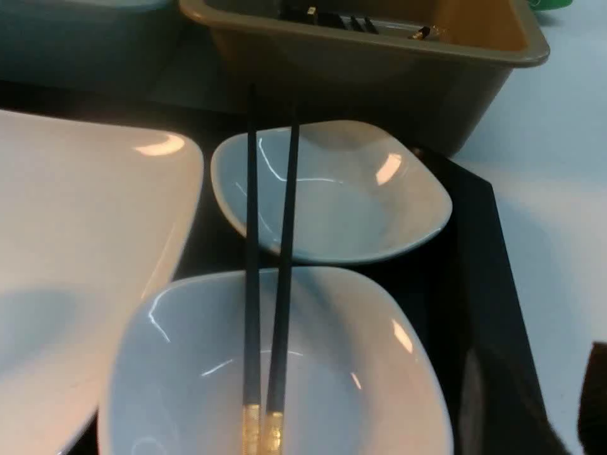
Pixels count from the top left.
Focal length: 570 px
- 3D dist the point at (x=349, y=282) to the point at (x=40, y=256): 158 mm
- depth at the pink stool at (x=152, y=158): No pink stool visible
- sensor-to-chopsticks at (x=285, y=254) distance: 279 mm
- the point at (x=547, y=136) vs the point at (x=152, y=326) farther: The point at (x=547, y=136)
